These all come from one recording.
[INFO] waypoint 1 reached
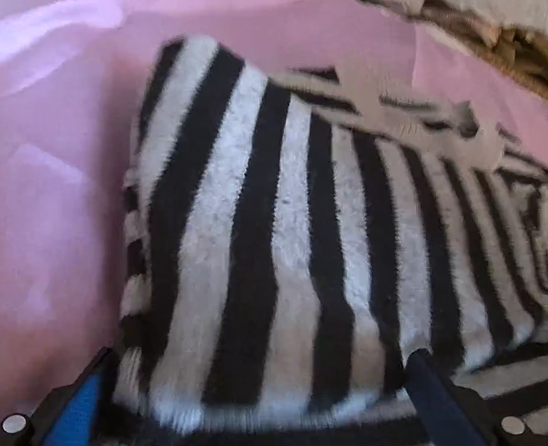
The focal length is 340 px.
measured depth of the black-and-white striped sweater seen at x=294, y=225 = 124 mm
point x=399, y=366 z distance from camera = 105 mm
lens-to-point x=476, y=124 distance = 256 mm
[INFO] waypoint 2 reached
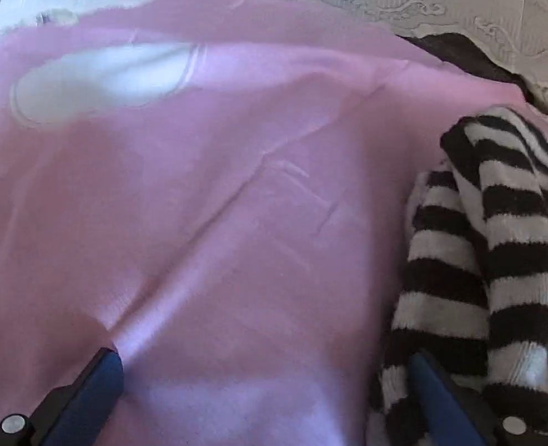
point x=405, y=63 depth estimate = 290 mm
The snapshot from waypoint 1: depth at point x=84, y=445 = 67 mm
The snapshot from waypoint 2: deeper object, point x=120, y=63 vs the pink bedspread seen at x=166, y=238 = point x=120, y=63
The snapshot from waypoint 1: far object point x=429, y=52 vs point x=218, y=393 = point x=429, y=52
